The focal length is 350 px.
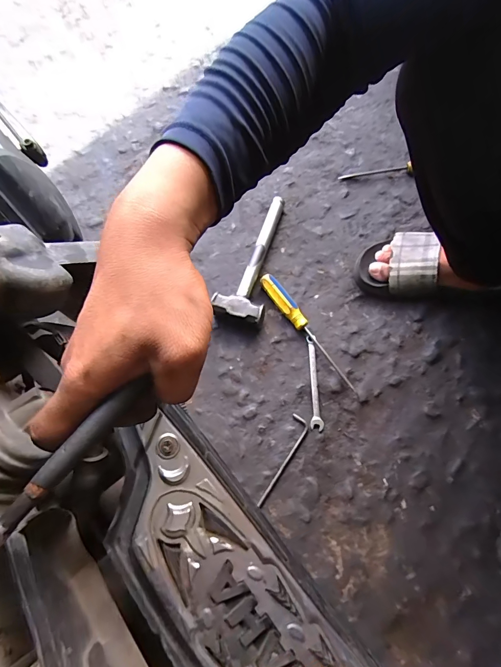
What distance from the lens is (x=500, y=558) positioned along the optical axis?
1.588 ft

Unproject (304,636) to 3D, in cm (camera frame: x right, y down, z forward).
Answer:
(4.1, 22.9, 26.1)

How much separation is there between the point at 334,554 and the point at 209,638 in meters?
0.303

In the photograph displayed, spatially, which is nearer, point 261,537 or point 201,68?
point 261,537

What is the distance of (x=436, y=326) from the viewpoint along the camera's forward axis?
596mm

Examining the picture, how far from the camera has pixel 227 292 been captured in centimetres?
64.3

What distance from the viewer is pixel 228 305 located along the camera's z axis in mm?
588

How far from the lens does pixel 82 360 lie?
173 millimetres

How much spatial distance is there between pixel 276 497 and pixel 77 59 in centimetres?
113.7

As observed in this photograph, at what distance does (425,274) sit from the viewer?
568 millimetres

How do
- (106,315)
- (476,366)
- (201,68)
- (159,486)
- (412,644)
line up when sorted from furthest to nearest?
(201,68) > (476,366) > (412,644) > (159,486) > (106,315)

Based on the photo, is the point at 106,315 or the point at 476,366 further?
the point at 476,366

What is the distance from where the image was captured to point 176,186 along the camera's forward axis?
0.600ft

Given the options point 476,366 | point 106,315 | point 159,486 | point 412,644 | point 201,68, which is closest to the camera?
point 106,315

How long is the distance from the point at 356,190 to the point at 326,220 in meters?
0.094

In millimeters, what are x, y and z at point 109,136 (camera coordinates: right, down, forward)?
(-318, -446, 780)

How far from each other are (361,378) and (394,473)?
0.500 ft

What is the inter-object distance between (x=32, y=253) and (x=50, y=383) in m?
0.189

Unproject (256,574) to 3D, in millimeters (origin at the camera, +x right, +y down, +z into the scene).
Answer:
(5, 189, 270)

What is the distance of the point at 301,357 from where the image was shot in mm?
600

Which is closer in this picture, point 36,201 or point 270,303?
point 36,201

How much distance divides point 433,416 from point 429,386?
49mm

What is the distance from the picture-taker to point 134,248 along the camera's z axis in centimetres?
17.4
